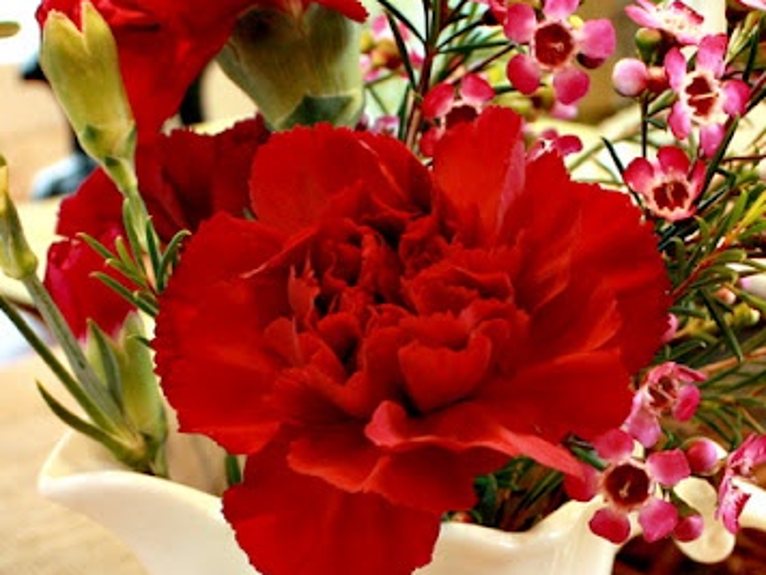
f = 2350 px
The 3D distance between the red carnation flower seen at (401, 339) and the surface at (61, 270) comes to 8.2 cm.
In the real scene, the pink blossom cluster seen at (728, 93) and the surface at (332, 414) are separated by 7.7 cm, point to point.
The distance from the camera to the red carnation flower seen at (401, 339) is 32.0 cm.
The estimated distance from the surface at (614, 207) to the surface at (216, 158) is 7.4 cm.
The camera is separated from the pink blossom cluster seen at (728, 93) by 34.6 cm.
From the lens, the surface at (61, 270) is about 37.8 cm away.
